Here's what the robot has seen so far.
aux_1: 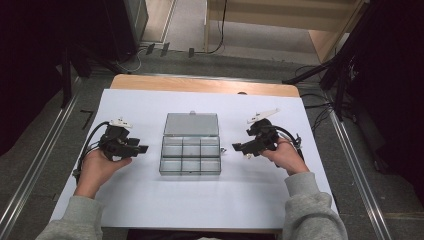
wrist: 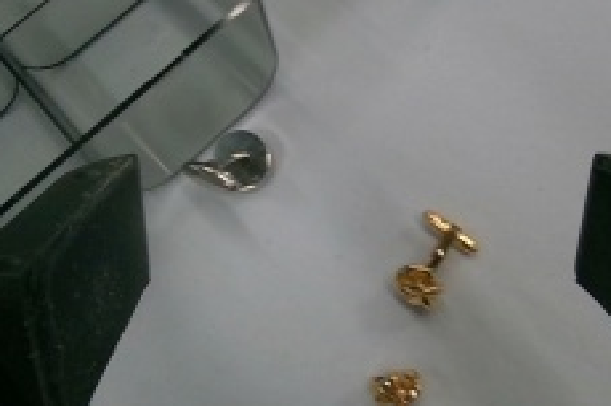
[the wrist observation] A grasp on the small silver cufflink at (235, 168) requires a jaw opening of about 20 mm.
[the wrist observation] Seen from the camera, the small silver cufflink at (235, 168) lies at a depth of 176 mm.
